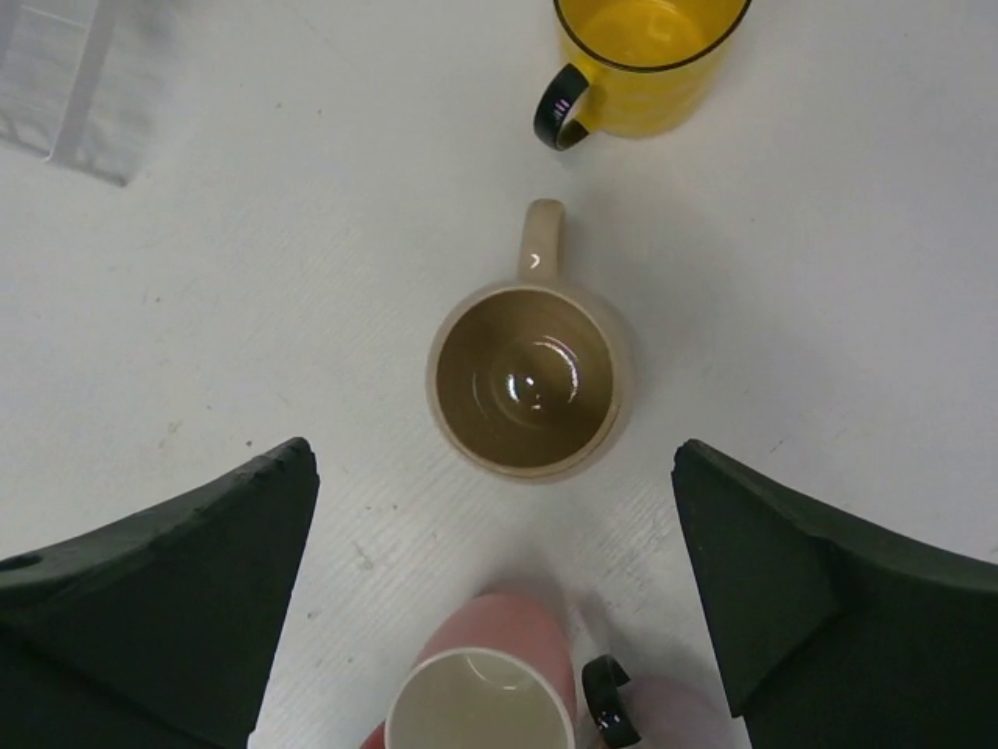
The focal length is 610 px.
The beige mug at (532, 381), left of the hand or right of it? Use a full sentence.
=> To center on the beige mug at (532, 381), the arm must translate right.
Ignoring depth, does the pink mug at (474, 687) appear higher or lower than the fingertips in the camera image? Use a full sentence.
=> The pink mug at (474, 687) is lower in the camera image.
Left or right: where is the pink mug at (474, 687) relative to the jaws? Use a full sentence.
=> The lateral correction needed for the pink mug at (474, 687) is to the left.
